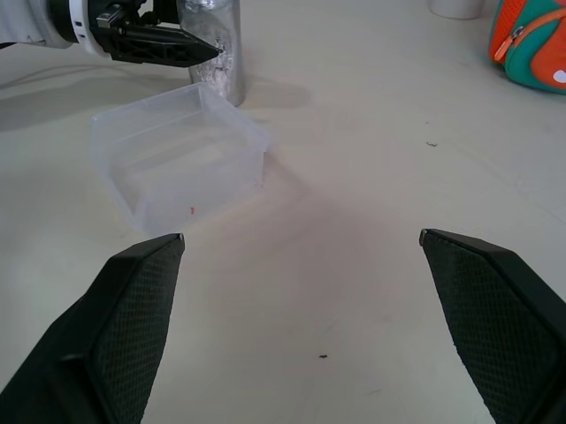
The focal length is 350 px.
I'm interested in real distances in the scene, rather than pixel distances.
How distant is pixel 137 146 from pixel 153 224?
101mm

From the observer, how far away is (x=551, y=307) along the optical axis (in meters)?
0.061

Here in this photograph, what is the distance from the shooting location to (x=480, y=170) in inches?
11.40

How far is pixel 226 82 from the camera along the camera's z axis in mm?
327

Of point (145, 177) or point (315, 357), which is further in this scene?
point (145, 177)

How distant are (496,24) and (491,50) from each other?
0.027 meters

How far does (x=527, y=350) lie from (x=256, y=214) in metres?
0.202

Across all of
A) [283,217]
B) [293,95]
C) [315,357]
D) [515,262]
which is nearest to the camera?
[515,262]

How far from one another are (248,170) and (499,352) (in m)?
0.197

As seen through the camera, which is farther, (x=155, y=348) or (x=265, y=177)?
(x=265, y=177)

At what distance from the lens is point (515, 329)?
2.55 inches

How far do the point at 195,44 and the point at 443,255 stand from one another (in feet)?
0.863

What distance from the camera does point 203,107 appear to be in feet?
0.991

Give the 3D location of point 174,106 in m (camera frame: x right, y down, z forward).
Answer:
(-0.082, -0.082, 0.283)

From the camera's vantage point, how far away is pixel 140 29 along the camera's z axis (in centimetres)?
28.0

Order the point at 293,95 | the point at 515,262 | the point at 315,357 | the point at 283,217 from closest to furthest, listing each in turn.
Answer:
the point at 515,262 → the point at 315,357 → the point at 283,217 → the point at 293,95

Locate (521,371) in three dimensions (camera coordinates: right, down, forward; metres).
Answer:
(0.044, 0.030, 0.063)

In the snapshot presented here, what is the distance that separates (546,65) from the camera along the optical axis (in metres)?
0.353

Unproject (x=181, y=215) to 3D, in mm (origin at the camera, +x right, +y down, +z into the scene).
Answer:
(-63, 5, 236)

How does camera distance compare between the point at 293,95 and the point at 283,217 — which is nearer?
the point at 283,217

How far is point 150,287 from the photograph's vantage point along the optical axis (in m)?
0.078

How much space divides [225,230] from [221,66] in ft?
0.525

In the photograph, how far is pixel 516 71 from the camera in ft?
1.234
